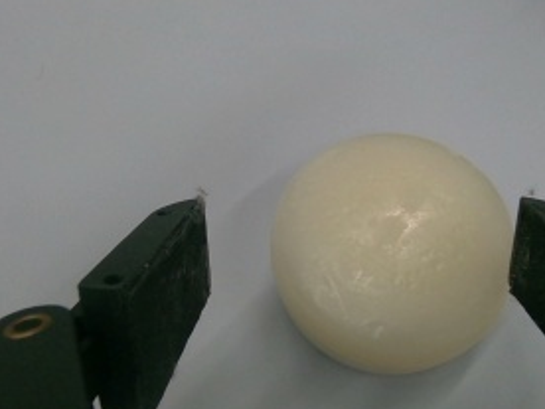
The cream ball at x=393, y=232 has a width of 61 mm.
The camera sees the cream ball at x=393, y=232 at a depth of 110 mm.
